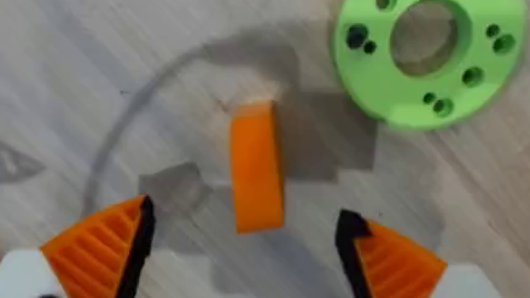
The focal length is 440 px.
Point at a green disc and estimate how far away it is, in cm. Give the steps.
Pixel: (424, 103)
Edges: (335, 57), (518, 57)
Size in pixels = 518 − 335 = 183 px
Real size ≈ 8.6 cm
Depth = focal length × real size ÷ size in pixels = 440 × 8.6 ÷ 183 = 20.7 cm
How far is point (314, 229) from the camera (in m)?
0.27
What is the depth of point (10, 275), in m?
0.16
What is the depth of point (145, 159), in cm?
26.3
